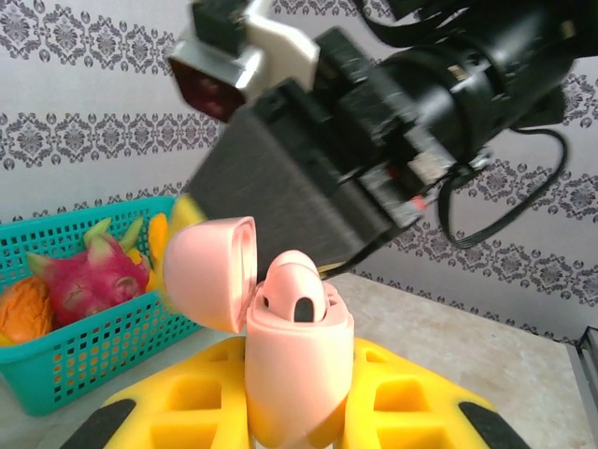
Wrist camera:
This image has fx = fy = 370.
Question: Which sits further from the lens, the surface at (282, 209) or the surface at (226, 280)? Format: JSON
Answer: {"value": "surface at (282, 209)"}

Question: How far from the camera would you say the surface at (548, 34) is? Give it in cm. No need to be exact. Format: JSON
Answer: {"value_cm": 15}

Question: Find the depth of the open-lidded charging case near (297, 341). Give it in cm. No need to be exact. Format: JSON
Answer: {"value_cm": 6}

